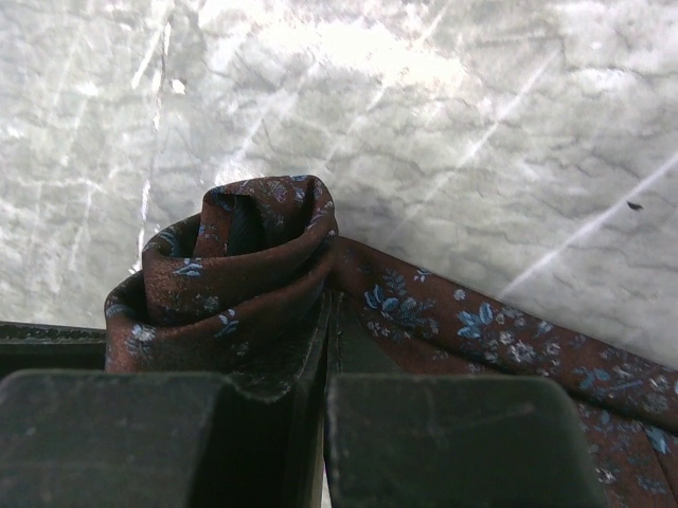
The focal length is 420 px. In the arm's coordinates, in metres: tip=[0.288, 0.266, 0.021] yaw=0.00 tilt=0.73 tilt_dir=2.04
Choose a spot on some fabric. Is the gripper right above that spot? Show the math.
Fabric: pixel (229, 277)
Going straight down, the gripper lands at: (341, 296)
Offset right in the image ≈ 0.003 m
Offset up in the image ≈ 0.027 m
Image right, in the arm's axes = (cos(yaw), sin(yaw)) = (cos(0.00), sin(0.00)) = (1.000, 0.000)
Image up, in the arm's axes = (-sin(yaw), cos(yaw)) = (0.000, 1.000)
Move = offset right * image right + offset up * image up = 0.003 * (1.000, 0.000) + 0.027 * (0.000, 1.000) = (0.003, 0.027) m
Goal = tip + move = (0.288, 0.266) + (0.003, 0.027) = (0.291, 0.293) m
Distance to move = sqrt(0.003^2 + 0.027^2) = 0.027 m
Lined up (within 0.02 m)? 0.027 >= 0.02, so no
